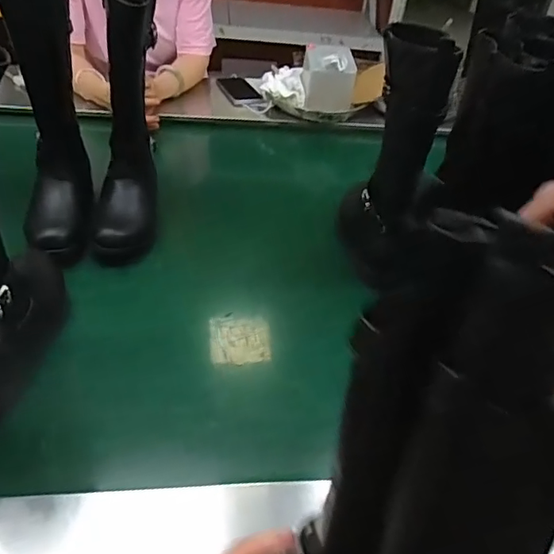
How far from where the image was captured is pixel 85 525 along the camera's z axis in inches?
29.50

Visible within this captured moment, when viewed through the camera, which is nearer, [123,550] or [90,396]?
[90,396]

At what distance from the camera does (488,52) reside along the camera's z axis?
63.3cm

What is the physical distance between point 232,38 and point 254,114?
1.31m

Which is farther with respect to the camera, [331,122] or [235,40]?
[235,40]

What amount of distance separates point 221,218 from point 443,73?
1.725 feet

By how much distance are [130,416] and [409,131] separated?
469 millimetres

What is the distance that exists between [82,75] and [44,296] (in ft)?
2.22

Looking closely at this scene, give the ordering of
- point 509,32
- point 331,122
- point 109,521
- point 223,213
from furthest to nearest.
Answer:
point 331,122, point 223,213, point 109,521, point 509,32

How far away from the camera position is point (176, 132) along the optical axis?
4.011 ft

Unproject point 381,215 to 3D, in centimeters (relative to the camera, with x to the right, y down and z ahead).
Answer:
(14.6, -8.6, 71.8)

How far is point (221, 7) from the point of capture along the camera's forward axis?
7.883 ft

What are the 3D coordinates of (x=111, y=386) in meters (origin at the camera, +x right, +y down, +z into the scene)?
(-0.187, 0.123, 0.582)

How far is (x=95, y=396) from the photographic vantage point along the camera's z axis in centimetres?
57.3

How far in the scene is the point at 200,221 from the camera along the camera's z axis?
972mm

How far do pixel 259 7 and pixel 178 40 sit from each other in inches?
54.76

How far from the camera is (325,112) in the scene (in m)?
1.14

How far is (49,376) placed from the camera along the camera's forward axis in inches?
22.61

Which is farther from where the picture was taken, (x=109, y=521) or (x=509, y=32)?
(x=109, y=521)

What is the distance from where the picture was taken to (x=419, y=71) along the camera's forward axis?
582 mm

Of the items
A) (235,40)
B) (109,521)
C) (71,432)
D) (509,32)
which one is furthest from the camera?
(235,40)

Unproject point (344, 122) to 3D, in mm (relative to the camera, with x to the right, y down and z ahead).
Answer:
(153, -347, 1158)

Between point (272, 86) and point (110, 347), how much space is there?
2.579 ft
